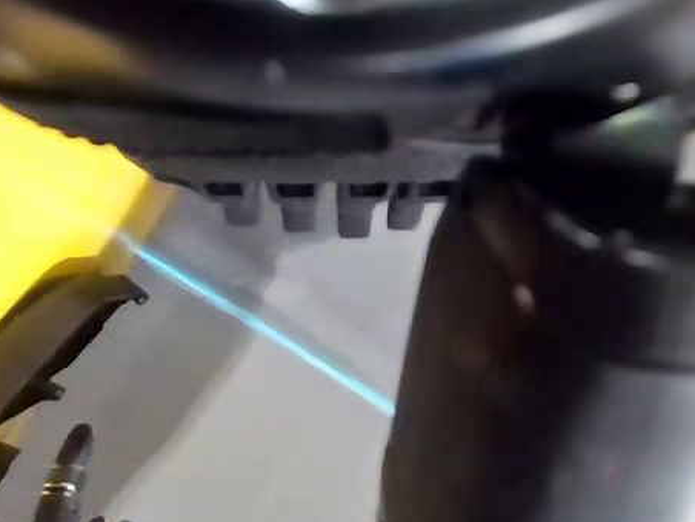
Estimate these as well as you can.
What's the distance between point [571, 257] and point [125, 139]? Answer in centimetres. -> 5.7 centimetres or so.
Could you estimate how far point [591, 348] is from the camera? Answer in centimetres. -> That's 4.8 centimetres.
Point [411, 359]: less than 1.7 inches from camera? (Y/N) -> N.
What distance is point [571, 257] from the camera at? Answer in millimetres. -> About 48 millimetres from the camera.
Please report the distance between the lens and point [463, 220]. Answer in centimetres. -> I'd estimate 5.9 centimetres.
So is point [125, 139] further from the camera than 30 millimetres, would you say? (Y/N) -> Y.
